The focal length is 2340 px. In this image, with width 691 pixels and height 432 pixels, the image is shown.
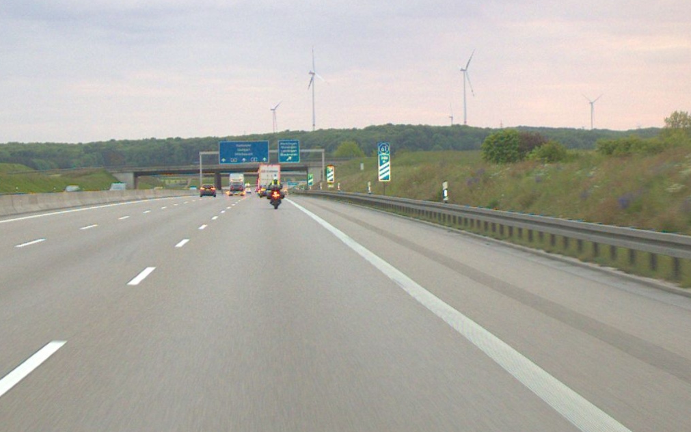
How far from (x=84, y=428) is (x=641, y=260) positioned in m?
24.4

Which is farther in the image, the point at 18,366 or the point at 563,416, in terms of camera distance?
the point at 18,366

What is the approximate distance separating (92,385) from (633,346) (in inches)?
238

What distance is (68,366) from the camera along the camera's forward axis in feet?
60.6

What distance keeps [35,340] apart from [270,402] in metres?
5.94

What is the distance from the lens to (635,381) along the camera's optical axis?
57.2ft

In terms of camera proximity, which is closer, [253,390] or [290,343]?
[253,390]

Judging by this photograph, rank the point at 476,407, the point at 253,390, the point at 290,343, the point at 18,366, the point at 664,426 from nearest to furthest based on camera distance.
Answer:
the point at 664,426, the point at 476,407, the point at 253,390, the point at 18,366, the point at 290,343

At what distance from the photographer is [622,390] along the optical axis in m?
16.7

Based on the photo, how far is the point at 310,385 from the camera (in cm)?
1692

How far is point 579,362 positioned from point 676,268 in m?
15.6

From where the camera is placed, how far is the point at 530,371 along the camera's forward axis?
724 inches

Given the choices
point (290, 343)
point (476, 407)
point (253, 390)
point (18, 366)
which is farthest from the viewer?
point (290, 343)

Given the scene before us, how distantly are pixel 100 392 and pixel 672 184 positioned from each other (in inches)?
1478

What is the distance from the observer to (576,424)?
14.4 m

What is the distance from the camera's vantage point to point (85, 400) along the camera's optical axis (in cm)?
1564

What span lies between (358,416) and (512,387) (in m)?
2.26

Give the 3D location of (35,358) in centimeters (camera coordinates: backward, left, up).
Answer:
(-1936, 257, -117)

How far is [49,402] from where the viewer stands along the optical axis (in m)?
15.7

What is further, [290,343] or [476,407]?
[290,343]

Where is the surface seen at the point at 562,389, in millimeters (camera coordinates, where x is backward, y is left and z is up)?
(-16783, -1552, -1227)

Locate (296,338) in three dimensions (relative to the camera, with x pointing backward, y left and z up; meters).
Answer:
(-21.66, 0.45, -1.12)

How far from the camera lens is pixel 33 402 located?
15.7 m
